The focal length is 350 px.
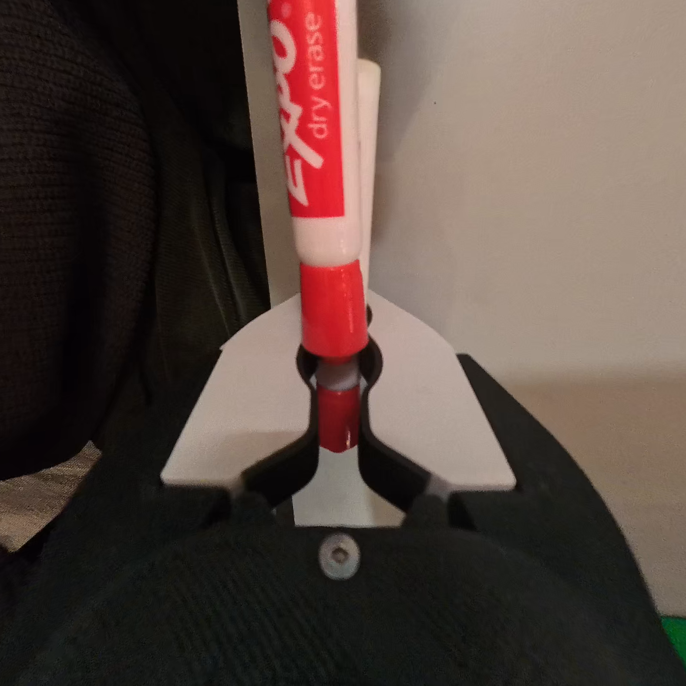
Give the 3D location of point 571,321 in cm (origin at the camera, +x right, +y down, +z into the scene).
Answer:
(10.9, -1.2, 16.8)

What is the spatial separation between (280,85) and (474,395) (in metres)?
0.08

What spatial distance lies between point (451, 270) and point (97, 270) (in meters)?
0.21

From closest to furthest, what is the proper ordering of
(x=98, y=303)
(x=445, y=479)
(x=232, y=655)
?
(x=232, y=655) → (x=445, y=479) → (x=98, y=303)

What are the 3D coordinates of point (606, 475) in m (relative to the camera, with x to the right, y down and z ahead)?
(0.137, 0.067, 0.189)

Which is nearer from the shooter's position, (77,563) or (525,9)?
(77,563)

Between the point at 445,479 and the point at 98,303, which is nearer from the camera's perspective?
the point at 445,479

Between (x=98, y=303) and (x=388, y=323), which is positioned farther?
(x=98, y=303)

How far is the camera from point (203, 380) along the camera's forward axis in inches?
3.41

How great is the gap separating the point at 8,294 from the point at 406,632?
228 mm

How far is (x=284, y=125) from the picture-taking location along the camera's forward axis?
0.07 metres

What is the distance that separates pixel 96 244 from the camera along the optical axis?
0.666 ft

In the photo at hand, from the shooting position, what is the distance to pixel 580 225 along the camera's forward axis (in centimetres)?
15.4

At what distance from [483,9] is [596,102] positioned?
61 mm

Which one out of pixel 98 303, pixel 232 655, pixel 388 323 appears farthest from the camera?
pixel 98 303

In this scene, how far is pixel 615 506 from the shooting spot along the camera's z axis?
19.4cm

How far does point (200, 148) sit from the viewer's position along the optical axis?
245mm

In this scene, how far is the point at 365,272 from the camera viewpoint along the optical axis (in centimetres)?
10.4

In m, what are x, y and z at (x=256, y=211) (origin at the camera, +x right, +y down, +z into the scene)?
(-0.066, -0.102, 0.258)

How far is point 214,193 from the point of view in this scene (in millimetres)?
249

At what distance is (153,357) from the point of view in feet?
0.87

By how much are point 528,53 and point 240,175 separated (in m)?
0.20
